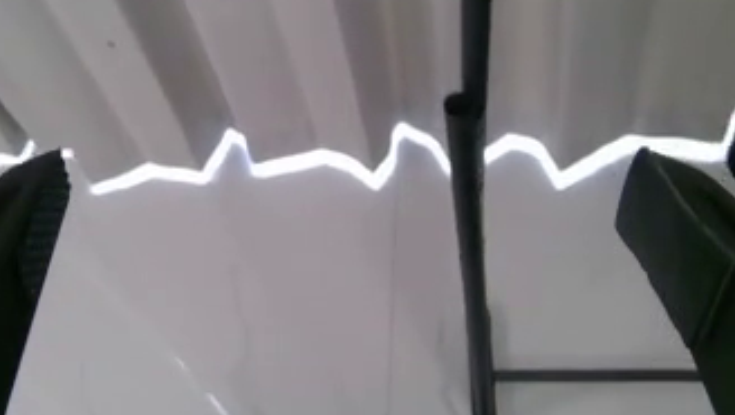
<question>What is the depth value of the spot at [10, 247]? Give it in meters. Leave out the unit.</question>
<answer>0.178</answer>
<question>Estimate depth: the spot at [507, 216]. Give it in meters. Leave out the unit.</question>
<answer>1.323</answer>
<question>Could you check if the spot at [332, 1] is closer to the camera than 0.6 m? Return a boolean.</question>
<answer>false</answer>
